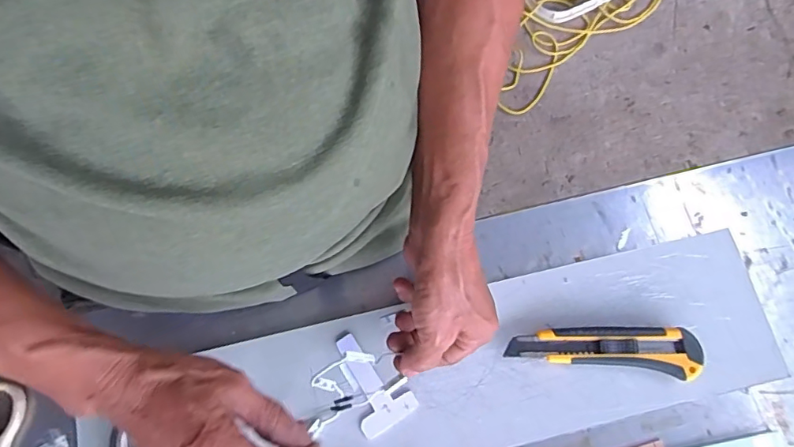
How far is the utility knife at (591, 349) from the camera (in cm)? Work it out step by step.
Opposite edges: (511, 339), (704, 364)
Actual size across the view ~ 16.9 cm
Size in pixels = sqrt((704 - 511)**2 + (364 - 339)**2) = 195 px
Focal length ~ 520 px
Distance from the camera = focal length * actual size / size in pixels = 520 * 16.9 / 195 = 45.1 cm
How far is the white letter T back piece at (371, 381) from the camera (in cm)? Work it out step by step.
Opposite edges: (338, 339), (395, 425)
Actual size across the view ~ 8.9 cm
Size in pixels = sqrt((395 - 338)**2 + (425 - 339)**2) = 103 px
Distance from the camera = focal length * actual size / size in pixels = 520 * 8.9 / 103 = 44.9 cm
